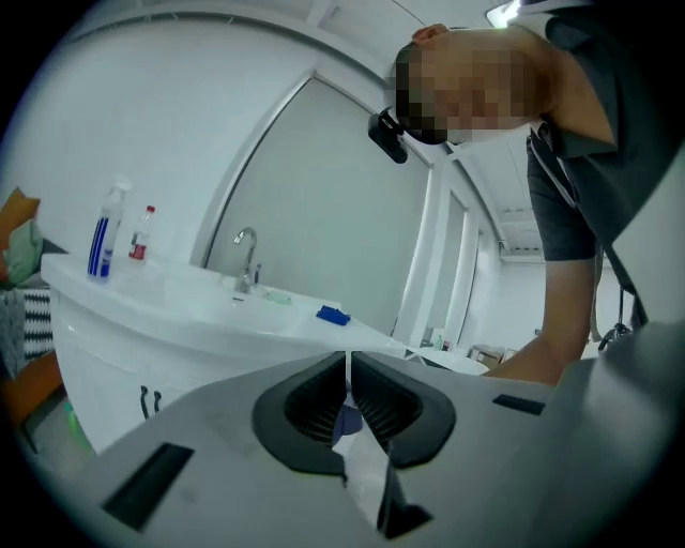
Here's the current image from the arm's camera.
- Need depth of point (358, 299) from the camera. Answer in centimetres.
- 124.3 centimetres, roughly.
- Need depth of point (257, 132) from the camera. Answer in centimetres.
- 70.4 centimetres, roughly.
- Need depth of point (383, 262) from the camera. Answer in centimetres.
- 133.3 centimetres, roughly.
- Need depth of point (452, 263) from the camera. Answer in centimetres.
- 190.0 centimetres, roughly.
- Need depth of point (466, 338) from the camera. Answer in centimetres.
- 219.4 centimetres, roughly.
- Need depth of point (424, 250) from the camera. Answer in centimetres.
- 144.9 centimetres, roughly.
